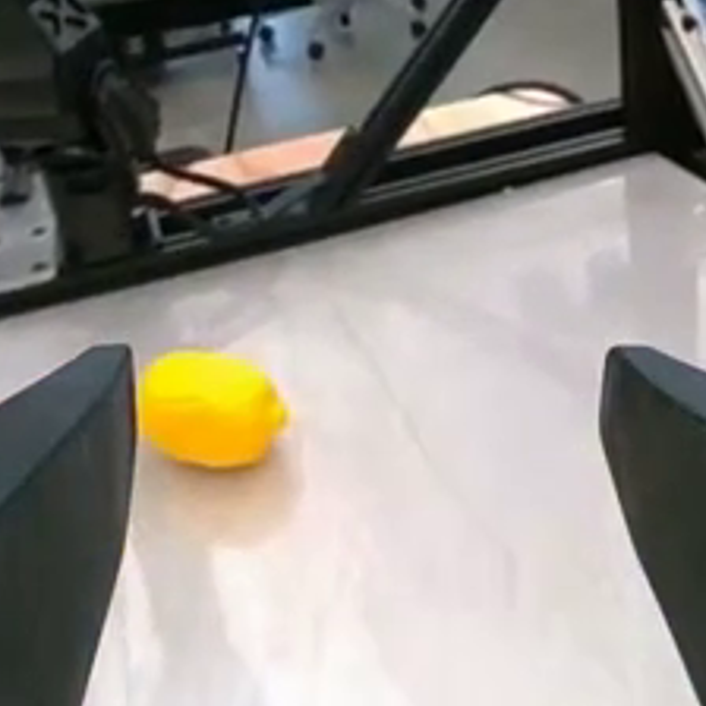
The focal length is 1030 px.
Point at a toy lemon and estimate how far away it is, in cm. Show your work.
Pixel: (209, 408)
Opposite edges: (211, 354), (211, 468)
Size in pixels = 468 − 354 = 114 px
Real size ≈ 4.9 cm
Depth = focal length × real size ÷ size in pixels = 1030 × 4.9 ÷ 114 = 44.3 cm
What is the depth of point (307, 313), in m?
0.56
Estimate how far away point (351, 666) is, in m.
0.35
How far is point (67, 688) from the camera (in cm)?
8.5
